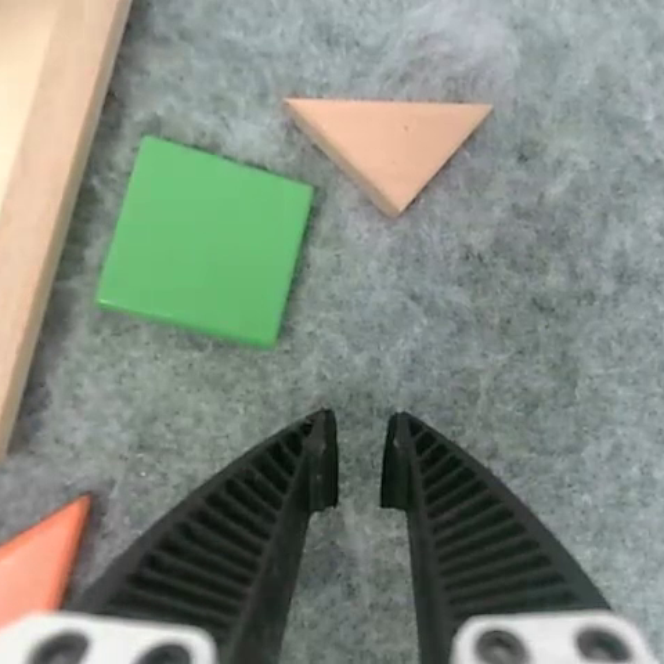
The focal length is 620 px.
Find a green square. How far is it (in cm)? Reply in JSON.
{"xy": [210, 227], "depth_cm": 12.1}
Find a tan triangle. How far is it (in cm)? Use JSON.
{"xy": [392, 145], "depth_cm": 13.3}
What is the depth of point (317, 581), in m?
0.130
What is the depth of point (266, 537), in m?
0.094
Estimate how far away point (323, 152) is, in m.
0.136
